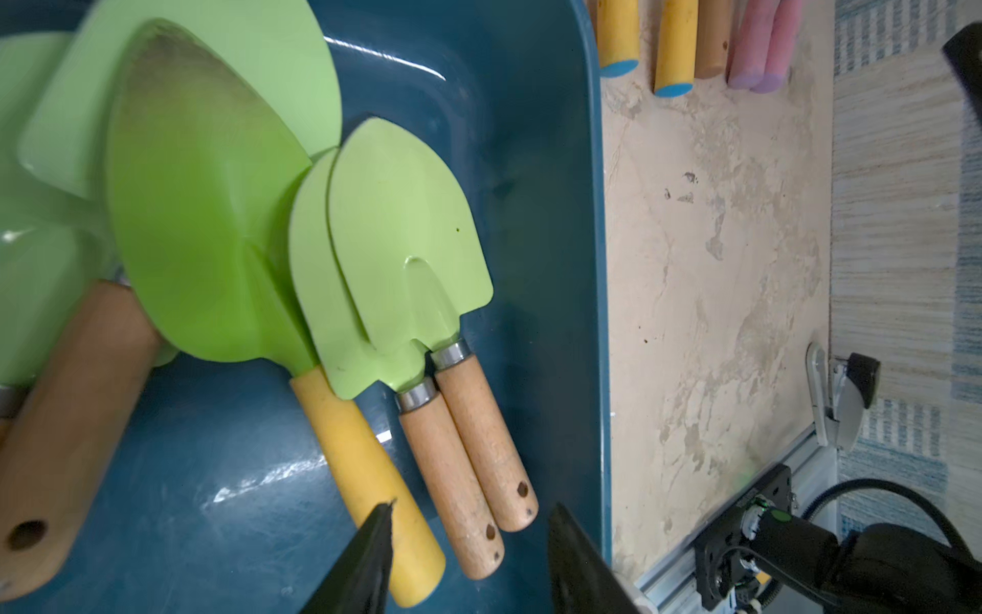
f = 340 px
How far is it from the fingertips to the yellow-handled shovel in millimeters? Answer: around 63mm
In the wrist camera image, what side-to-side and up-down translation aligns the tool tip with the thicker wooden handle in millimeters? Answer: 116mm left, 14mm up
How far away from the viewer does the thicker wooden handle sit in millimeters? Answer: around 97mm
hmm, the storage box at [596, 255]... left of my hand or right? Answer: right
